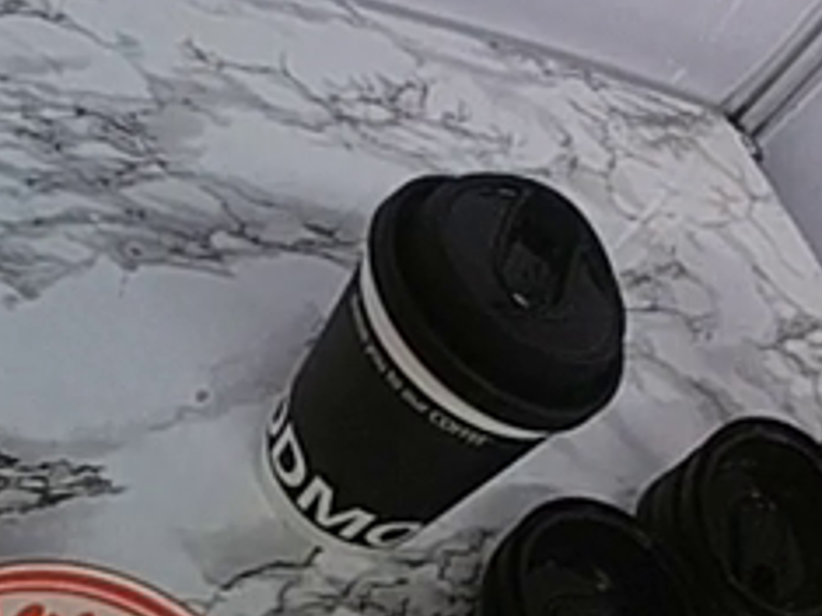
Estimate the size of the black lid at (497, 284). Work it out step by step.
Physical span ≈ 7.9 cm
Edges: (456, 180), (556, 430)
Span in the image = √((556 - 456)² + (430 - 180)²) = 269 px
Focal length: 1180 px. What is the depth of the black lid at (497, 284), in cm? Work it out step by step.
Distance = focal length · physical span / span in the image = 1180 · 7.9 / 269 = 34.7 cm
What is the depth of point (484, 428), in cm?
33.4
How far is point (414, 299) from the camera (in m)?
0.322
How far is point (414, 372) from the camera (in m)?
0.328
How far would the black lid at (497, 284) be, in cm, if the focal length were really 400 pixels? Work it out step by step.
Distance = focal length · physical span / span in the image = 400 · 7.9 / 269 = 11.7 cm
